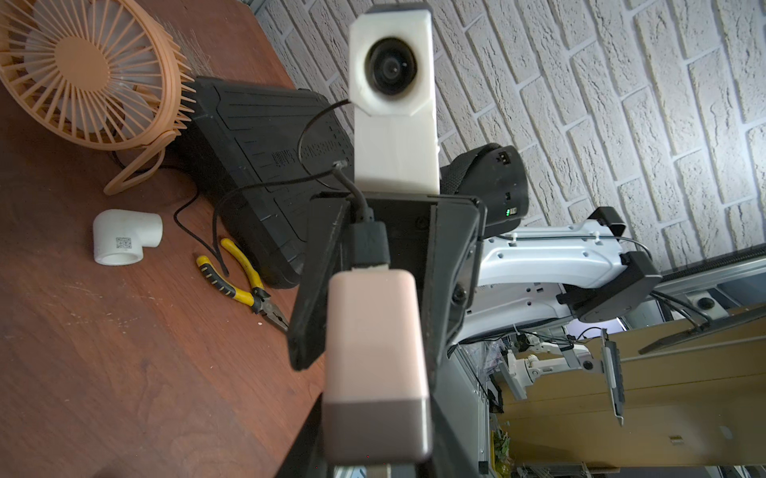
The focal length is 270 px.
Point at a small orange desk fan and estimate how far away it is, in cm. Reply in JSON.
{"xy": [89, 73], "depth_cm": 22.5}
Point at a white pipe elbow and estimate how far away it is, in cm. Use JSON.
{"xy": [126, 235], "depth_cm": 24.7}
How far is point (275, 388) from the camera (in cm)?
34.6
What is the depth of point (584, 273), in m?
0.314
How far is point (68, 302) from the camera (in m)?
0.225
